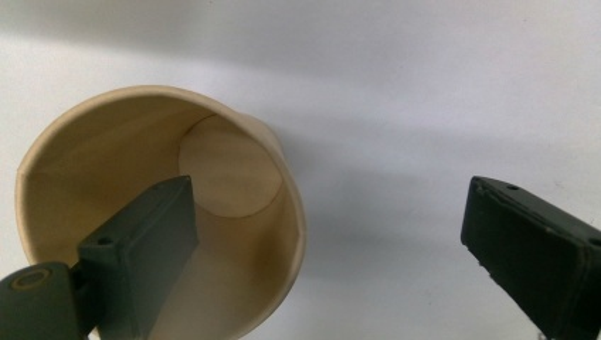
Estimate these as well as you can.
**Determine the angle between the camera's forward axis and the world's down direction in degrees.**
About 13 deg.

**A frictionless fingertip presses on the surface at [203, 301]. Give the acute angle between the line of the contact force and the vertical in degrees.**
About 88 deg.

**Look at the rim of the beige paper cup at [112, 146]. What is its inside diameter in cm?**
About 7 cm.

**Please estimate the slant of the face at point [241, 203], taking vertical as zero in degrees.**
About 88 deg.

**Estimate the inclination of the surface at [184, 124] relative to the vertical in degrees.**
About 7 deg.

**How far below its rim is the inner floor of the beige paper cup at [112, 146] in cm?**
About 8 cm.

